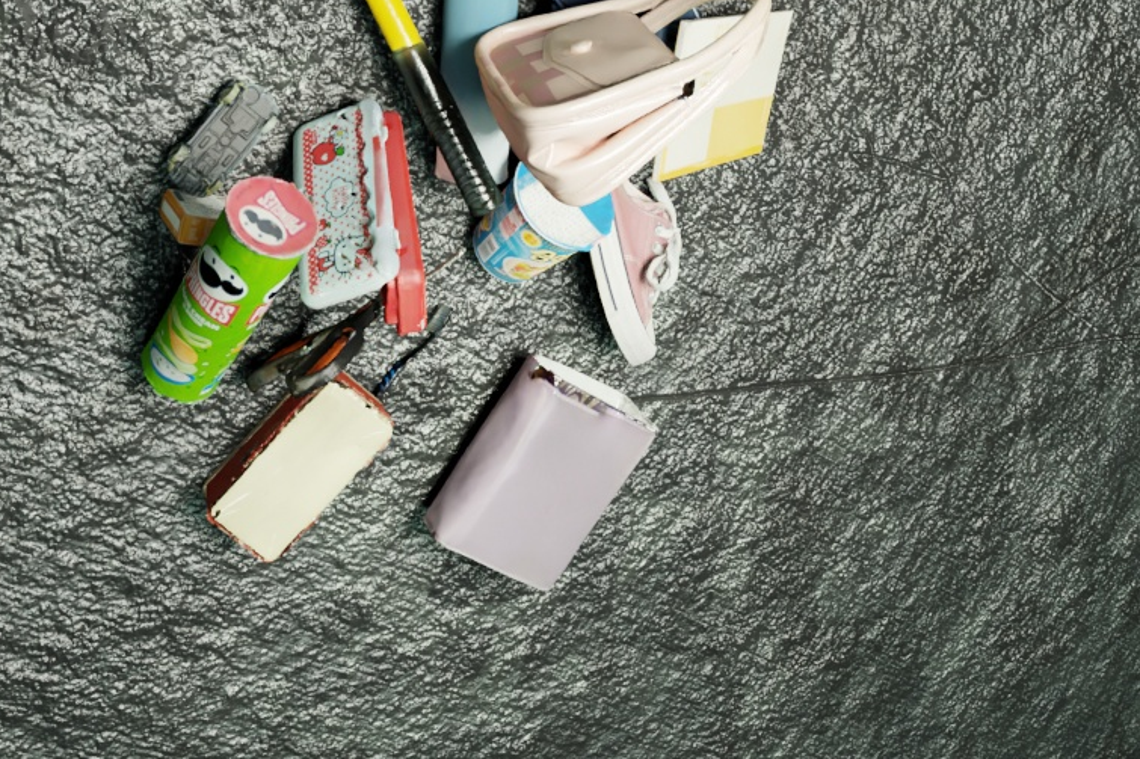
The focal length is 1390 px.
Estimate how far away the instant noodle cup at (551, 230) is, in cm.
122.0
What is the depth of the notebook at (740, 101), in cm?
127.0
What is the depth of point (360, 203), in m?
1.06
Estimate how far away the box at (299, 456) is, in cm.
122.1
